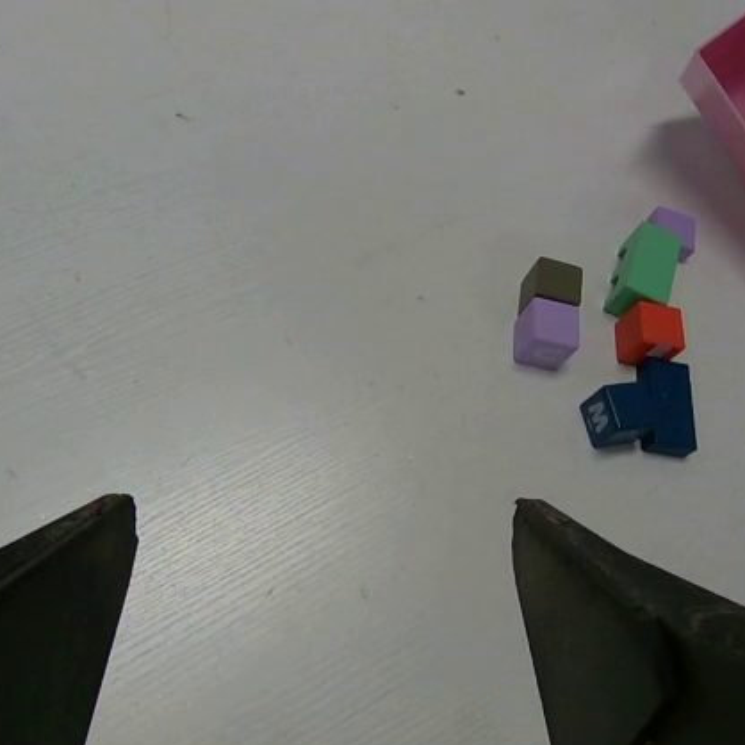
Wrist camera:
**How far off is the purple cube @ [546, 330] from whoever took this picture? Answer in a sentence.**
That's 41.4 centimeters.

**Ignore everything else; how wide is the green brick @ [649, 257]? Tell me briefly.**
Looks like 3.5 centimeters.

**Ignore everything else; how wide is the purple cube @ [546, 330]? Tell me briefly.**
Something like 4.0 centimeters.

